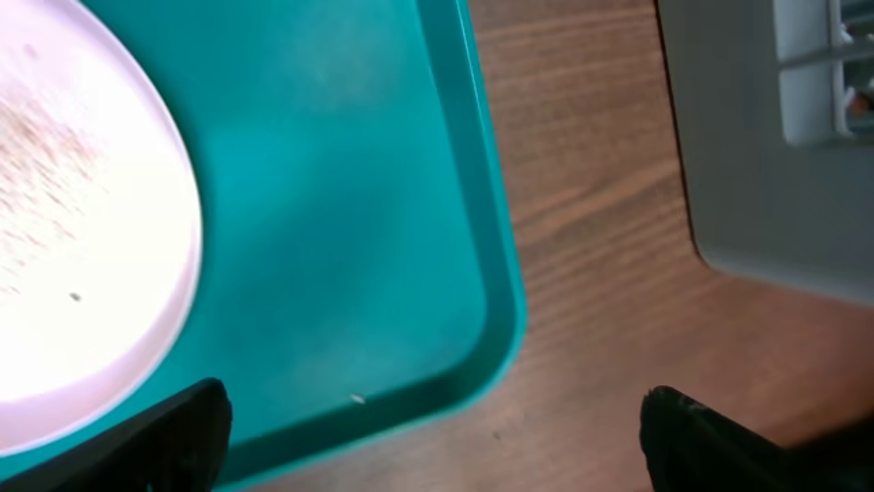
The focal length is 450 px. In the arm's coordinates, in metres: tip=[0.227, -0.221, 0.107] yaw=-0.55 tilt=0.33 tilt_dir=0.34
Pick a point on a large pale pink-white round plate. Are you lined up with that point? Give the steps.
Large pale pink-white round plate: at (99, 190)
Spot straight below the gripper: (386, 273)
Error right in the picture ≈ -0.108 m
Error up in the picture ≈ 0.039 m
Picture right, in the arm's axes = (cos(yaw), sin(yaw)) = (cos(-0.55), sin(-0.55)) = (0.853, -0.523)
Picture up, in the arm's axes = (-sin(yaw), cos(yaw)) = (0.523, 0.853)
Move = error right · picture right + error up · picture up = -0.108 · (0.853, -0.523) + 0.039 · (0.523, 0.853) = (-0.072, 0.090) m
New position = tip + move = (0.227, -0.221) + (-0.072, 0.090) = (0.155, -0.131) m
Distance to move = √((-0.072)² + 0.090²) = 0.115 m
Lined up (within 0.02 m)? 0.115 ≥ 0.02, so no
